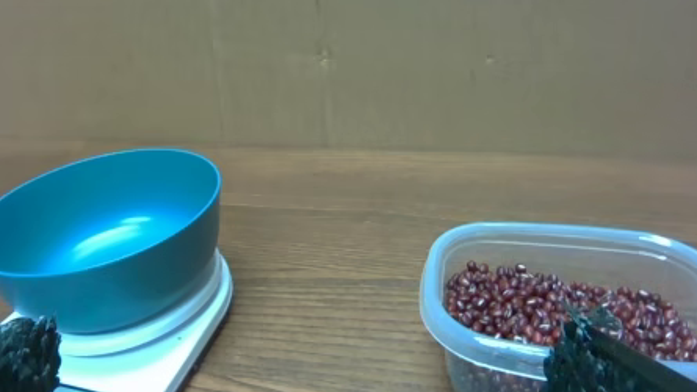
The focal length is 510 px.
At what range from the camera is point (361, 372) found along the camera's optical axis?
337 millimetres

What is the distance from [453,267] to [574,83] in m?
0.335

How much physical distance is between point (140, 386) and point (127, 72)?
50.4cm

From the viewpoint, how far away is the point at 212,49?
63.5cm

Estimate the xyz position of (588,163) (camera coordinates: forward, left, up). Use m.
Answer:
(0.589, -0.267, 0.037)

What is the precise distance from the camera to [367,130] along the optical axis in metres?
0.642

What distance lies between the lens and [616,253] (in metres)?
0.330

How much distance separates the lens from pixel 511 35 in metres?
0.554

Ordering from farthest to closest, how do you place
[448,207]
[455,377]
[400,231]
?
[448,207] > [400,231] > [455,377]

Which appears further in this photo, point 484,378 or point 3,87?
point 3,87

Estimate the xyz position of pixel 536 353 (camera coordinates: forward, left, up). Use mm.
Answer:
(249, -87, -73)

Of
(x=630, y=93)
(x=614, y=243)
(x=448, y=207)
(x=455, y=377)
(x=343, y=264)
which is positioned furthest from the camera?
(x=630, y=93)

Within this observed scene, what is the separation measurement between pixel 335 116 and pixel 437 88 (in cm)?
13.1

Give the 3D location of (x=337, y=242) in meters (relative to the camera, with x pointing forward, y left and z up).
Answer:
(0.470, 0.011, -0.041)

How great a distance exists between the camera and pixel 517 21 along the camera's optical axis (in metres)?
0.546

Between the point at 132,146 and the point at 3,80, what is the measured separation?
241 millimetres

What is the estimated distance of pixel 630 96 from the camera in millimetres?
560

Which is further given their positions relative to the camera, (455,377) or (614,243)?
(614,243)

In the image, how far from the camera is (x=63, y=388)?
305 mm

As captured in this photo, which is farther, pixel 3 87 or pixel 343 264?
pixel 3 87

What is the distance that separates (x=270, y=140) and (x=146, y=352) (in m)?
0.396

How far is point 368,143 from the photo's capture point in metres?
0.650

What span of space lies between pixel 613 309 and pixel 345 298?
180 millimetres
